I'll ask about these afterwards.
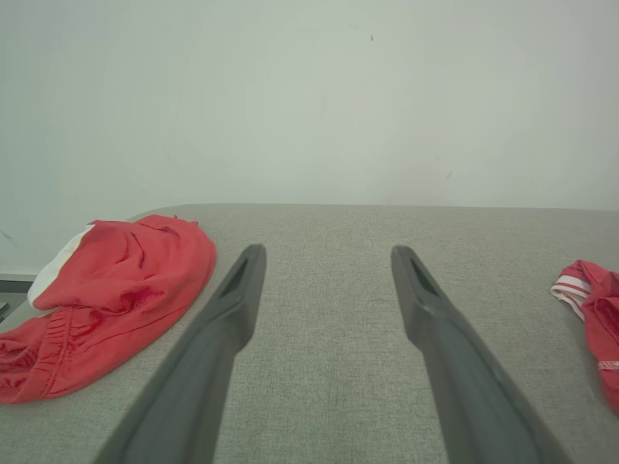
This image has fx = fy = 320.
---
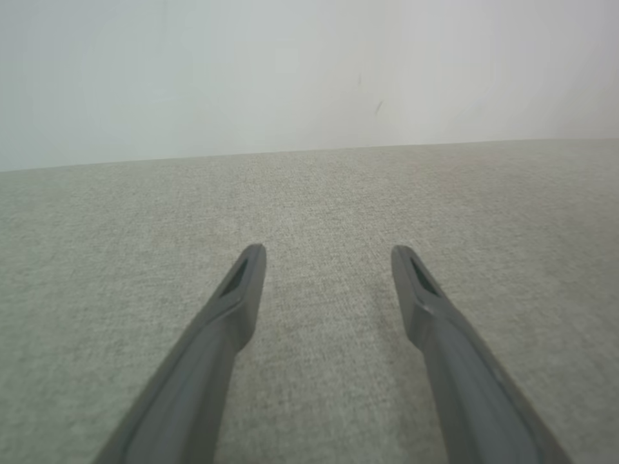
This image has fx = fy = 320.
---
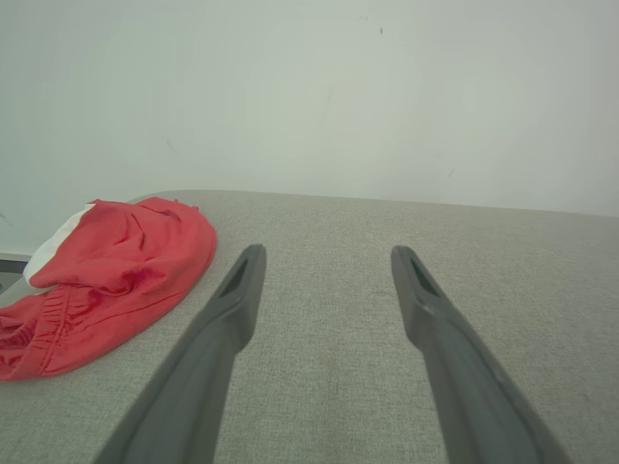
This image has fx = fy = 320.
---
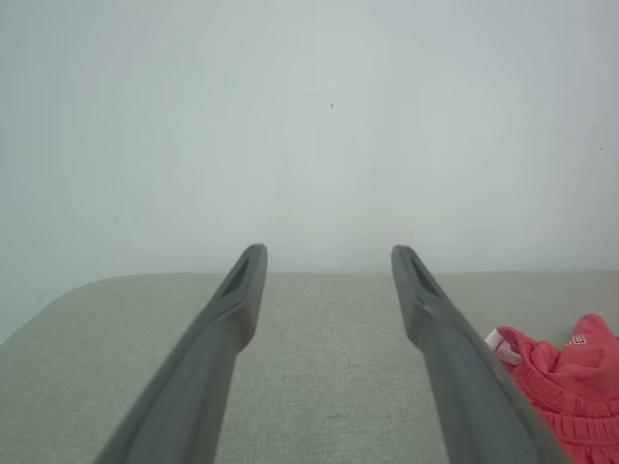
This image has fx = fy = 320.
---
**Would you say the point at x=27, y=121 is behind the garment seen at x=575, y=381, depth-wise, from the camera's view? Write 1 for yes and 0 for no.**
1

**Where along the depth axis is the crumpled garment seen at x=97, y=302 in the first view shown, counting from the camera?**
0.239 m or so.

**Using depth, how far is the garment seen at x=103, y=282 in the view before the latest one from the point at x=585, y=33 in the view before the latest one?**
Somewhere around 0.816 m.

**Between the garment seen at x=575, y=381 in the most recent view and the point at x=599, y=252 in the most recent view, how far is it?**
Approximately 0.676 m.

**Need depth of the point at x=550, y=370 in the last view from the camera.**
Its depth is about 0.240 m.

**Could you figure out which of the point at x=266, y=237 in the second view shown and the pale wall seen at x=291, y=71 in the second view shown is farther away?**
The pale wall seen at x=291, y=71 in the second view shown is farther.

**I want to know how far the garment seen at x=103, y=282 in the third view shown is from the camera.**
Depth: 0.235 m.

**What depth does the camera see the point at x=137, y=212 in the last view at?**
About 0.612 m.

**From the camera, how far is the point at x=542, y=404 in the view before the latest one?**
0.196 m or so.

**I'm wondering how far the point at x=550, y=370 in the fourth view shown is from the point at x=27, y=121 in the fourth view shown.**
Just about 0.824 m.

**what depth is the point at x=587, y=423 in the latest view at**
About 0.197 m.

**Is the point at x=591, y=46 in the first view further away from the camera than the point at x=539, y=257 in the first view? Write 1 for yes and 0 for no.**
1

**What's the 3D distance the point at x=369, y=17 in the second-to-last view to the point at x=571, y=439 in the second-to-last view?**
Close to 0.626 m.

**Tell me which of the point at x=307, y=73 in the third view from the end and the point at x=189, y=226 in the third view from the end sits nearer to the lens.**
The point at x=189, y=226 in the third view from the end is in front.

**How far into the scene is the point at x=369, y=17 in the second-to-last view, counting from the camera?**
Somewhere near 0.544 m.

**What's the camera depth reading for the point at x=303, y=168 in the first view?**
Depth: 0.659 m.

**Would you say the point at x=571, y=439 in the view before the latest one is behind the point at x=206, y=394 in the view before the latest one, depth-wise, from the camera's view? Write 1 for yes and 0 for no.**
1

